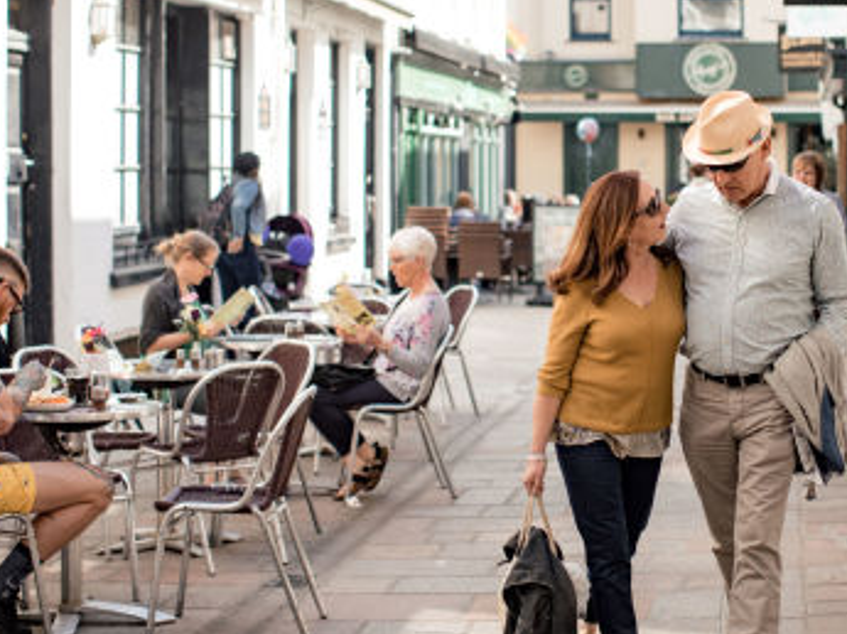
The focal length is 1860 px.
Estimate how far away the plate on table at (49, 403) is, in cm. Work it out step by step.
Edge pixels: (27, 403), (74, 404)
True size ≈ 18.1 cm
Apparent size = √((74 - 27)² + (404 - 403)²) = 47 px
Depth = focal length · true size / apparent size = 1860 · 18.1 / 47 = 716.3 cm
